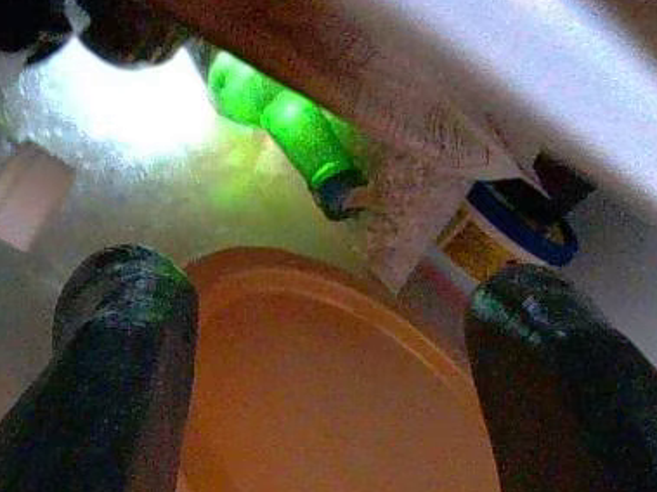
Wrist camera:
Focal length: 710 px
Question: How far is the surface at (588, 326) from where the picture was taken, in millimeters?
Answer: Close to 84 millimeters.

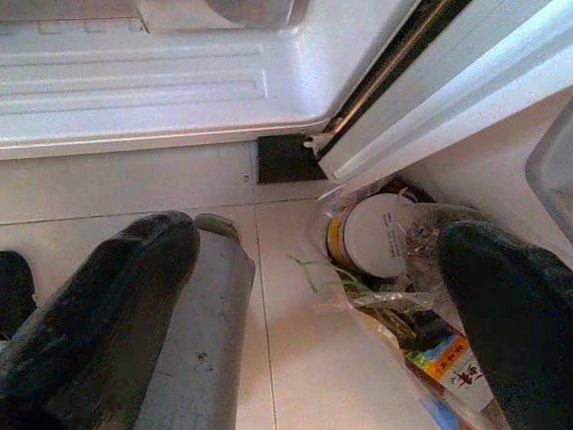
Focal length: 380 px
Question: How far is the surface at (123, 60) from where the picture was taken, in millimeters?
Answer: Close to 458 millimeters.

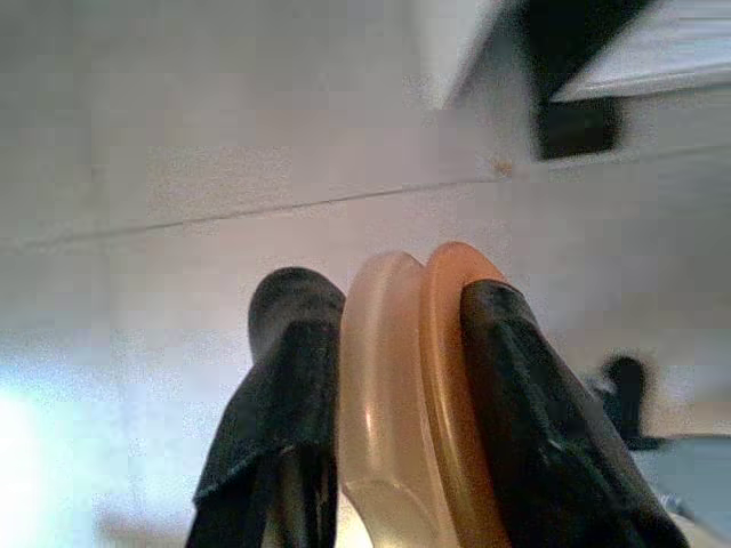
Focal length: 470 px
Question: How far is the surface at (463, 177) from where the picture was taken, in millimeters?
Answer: Close to 655 millimeters.

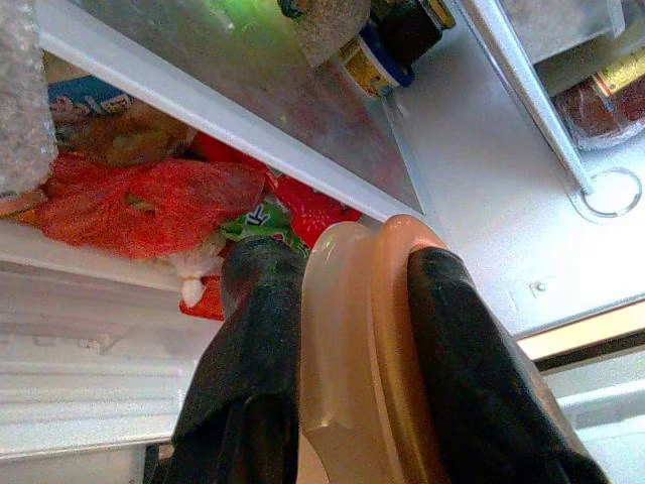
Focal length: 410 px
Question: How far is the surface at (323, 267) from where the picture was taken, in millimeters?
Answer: Close to 87 millimeters.

